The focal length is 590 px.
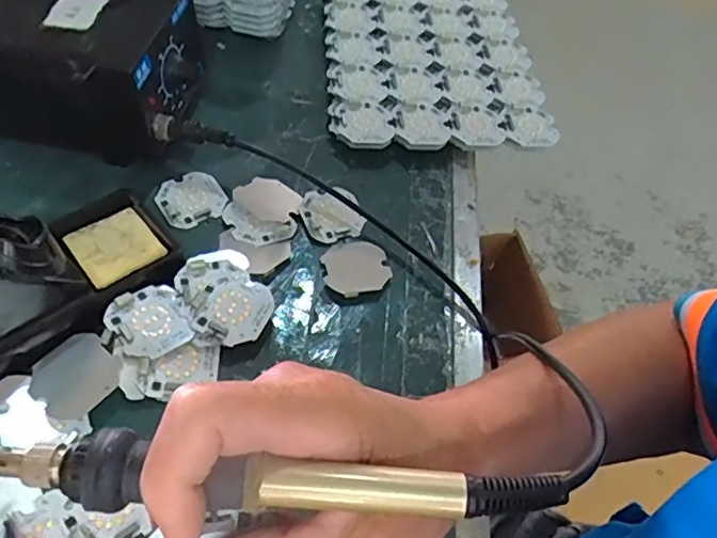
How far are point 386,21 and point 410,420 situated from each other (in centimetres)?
46.1

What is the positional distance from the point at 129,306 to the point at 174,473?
235 mm

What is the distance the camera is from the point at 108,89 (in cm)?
39.8

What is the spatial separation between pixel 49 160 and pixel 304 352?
0.807 feet

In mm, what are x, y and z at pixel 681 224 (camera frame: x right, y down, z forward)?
(844, -116, 1552)

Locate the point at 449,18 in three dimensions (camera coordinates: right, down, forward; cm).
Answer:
(8.9, -24.4, 57.9)

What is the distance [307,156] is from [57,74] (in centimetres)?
18.5

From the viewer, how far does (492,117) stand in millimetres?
506

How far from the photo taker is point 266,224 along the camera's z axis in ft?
1.406

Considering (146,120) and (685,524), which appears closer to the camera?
(685,524)

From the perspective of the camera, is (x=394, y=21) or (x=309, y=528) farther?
(x=394, y=21)

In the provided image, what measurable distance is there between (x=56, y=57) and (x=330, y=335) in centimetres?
25.6

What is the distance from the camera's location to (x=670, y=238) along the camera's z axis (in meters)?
1.534

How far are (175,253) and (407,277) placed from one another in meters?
0.161

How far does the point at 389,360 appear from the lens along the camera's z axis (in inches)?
15.38

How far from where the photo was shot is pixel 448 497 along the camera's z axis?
0.173 meters

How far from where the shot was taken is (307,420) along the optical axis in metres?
0.172

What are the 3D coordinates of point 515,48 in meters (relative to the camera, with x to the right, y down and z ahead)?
(0.148, -0.207, 0.557)

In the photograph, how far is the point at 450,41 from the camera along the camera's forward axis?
1.831 feet

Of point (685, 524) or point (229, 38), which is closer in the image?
point (685, 524)

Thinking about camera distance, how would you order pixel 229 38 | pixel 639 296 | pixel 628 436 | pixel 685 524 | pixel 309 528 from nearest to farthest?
pixel 309 528 < pixel 685 524 < pixel 628 436 < pixel 229 38 < pixel 639 296

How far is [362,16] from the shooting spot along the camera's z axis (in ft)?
1.849

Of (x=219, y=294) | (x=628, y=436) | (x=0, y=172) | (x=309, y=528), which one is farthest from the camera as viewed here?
(x=0, y=172)
